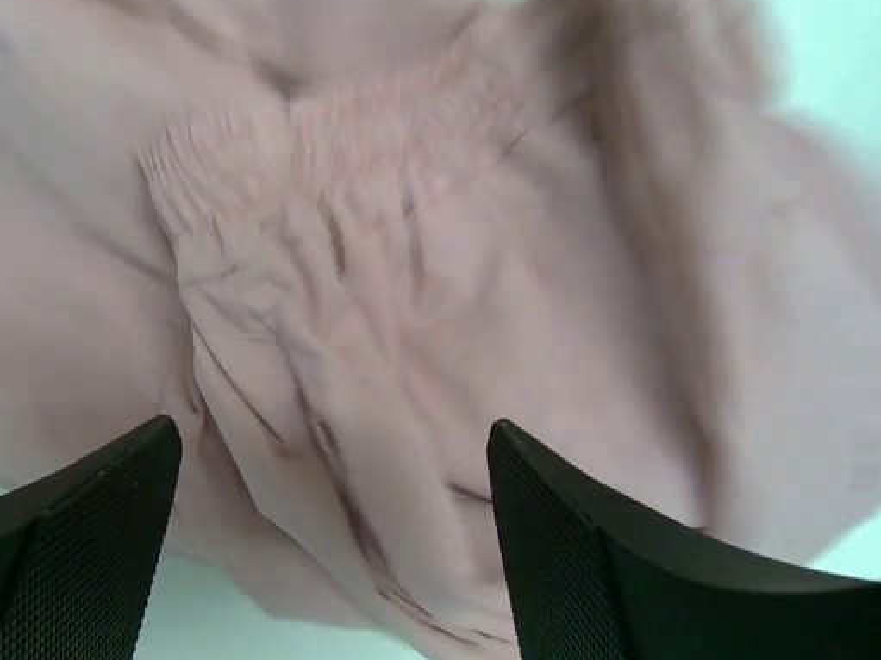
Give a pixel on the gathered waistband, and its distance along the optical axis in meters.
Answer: (x=309, y=140), 0.250 m
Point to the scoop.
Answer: I can't answer that: there isn't a scoop in the photo.
